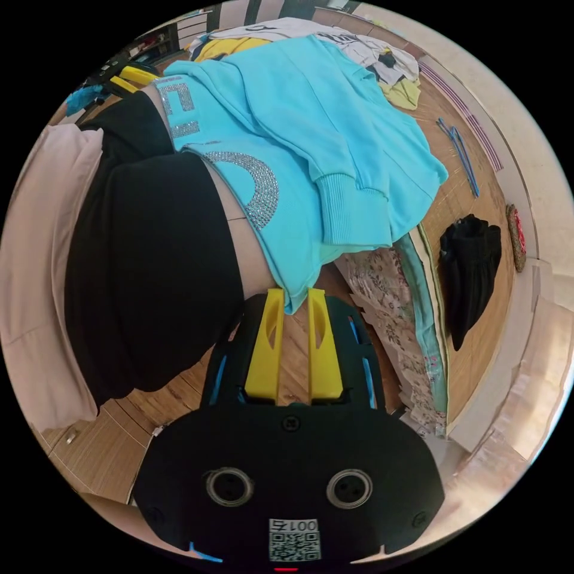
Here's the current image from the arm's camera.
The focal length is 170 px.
Of point (x=415, y=323) and point (x=305, y=193), the shallower in depth is point (x=305, y=193).
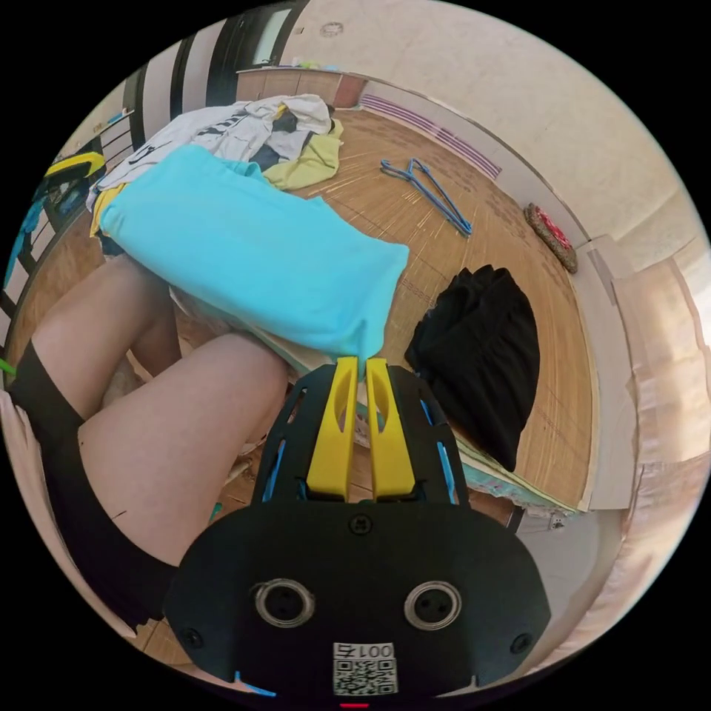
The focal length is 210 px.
Of point (x=449, y=258) and point (x=434, y=450), the shallower in depth is point (x=434, y=450).
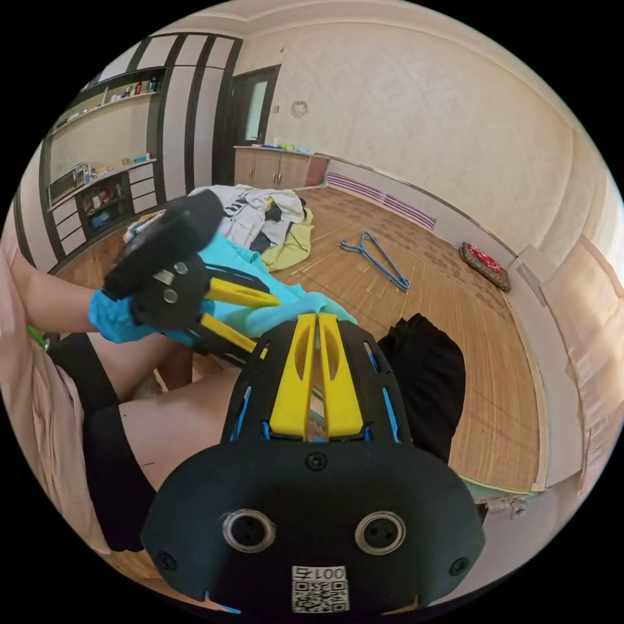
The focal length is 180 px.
Of point (x=348, y=380) and point (x=343, y=219), the shallower in depth is point (x=348, y=380).
